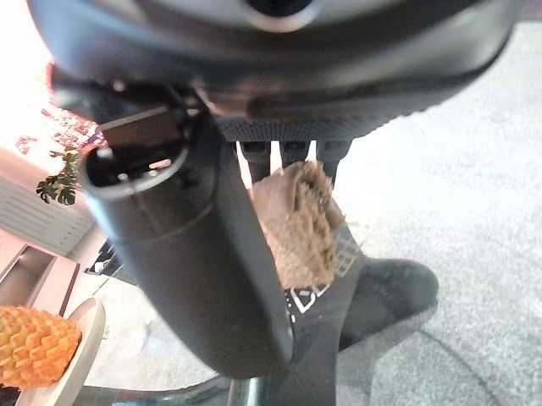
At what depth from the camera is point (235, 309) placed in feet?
0.256

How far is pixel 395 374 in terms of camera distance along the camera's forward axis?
0.399 m

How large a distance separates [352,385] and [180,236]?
497 millimetres

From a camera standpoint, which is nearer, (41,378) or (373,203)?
(41,378)

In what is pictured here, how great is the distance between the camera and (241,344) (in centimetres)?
8.7

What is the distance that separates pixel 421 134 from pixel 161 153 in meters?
0.737

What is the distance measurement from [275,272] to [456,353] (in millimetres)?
418

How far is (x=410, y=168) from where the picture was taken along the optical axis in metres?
0.613

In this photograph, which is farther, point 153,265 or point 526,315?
point 526,315

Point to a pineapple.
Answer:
(35, 338)

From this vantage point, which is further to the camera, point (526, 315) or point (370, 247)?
point (370, 247)

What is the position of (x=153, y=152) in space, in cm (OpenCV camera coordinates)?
(-2.8, -1.4, 6.1)

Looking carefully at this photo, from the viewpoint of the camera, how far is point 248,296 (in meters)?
0.078

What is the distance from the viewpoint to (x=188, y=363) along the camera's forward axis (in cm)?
76.7

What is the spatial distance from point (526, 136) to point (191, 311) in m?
0.650

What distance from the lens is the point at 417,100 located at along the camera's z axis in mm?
54

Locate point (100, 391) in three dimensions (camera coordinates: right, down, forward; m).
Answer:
(-0.210, 0.227, 0.315)

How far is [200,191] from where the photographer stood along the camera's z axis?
0.060 meters

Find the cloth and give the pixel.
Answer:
[296, 216]
